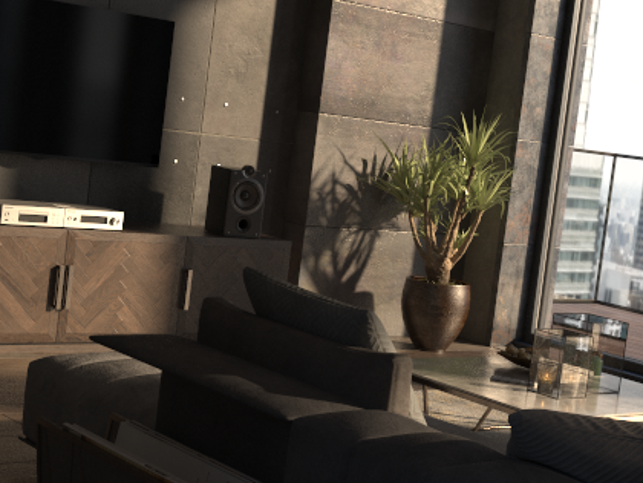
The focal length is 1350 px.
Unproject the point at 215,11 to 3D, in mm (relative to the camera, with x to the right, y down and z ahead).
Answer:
(-534, -1166, 6942)

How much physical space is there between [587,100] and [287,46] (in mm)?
1747

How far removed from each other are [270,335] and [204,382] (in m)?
0.25

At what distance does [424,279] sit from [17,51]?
249 centimetres

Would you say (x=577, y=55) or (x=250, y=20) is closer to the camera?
(x=250, y=20)

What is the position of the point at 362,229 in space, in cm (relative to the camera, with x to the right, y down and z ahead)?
(23, -7, 747)

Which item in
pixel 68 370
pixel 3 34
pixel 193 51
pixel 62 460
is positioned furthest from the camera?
pixel 193 51

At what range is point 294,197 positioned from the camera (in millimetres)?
7315

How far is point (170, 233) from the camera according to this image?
644 cm

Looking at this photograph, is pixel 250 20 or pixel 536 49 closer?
pixel 250 20

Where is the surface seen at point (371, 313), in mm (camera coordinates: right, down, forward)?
(112, 160, 3021)

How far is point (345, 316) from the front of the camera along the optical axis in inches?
121

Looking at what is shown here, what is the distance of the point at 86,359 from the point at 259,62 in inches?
126

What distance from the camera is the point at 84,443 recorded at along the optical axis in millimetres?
3254

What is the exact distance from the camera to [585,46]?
7.63m

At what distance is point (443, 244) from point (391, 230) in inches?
15.3

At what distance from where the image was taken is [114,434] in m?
3.55

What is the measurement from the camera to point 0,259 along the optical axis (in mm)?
5894

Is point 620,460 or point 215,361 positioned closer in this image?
point 620,460

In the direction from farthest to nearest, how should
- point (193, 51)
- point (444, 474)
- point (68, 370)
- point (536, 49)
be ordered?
point (536, 49), point (193, 51), point (68, 370), point (444, 474)

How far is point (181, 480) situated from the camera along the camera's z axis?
2.98 meters

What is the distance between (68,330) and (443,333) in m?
2.10

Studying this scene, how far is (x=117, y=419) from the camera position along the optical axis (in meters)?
3.55
